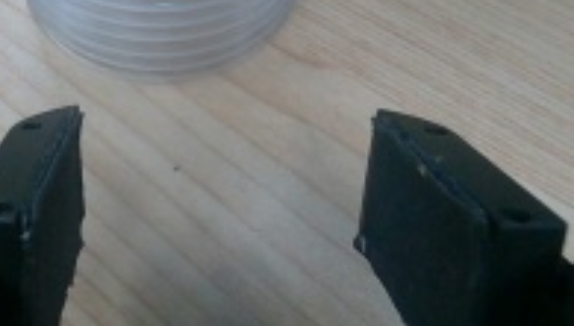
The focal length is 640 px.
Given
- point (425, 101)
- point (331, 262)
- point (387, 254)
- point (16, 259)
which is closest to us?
point (16, 259)

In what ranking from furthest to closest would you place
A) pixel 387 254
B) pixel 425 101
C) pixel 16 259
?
pixel 425 101 > pixel 387 254 > pixel 16 259

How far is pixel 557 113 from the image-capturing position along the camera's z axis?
0.522 ft

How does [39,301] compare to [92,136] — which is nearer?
[39,301]

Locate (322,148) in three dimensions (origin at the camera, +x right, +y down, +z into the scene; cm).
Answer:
(0.7, -0.3, 14.4)

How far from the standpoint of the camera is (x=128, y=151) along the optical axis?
0.447 feet

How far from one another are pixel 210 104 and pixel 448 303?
3.08 inches

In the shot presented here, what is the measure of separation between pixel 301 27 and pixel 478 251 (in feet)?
0.314

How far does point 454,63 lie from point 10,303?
0.123m

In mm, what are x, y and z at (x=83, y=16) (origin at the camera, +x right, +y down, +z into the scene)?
(-42, -31, 127)

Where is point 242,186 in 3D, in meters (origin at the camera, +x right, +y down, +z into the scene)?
(-0.010, 0.005, 0.137)

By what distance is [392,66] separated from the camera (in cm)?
15.9

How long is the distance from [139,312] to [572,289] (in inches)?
2.94

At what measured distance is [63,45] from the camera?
0.144m

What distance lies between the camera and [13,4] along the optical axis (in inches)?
5.92

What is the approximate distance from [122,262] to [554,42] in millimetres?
118

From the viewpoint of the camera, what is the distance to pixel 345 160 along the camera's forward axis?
0.144 metres

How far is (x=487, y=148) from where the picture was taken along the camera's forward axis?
0.496 ft

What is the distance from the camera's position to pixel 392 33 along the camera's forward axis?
0.164 meters

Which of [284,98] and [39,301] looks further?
[284,98]

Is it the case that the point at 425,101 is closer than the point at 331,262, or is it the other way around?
the point at 331,262

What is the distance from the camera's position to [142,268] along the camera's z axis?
0.407 ft

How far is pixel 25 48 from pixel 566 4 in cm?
13.7
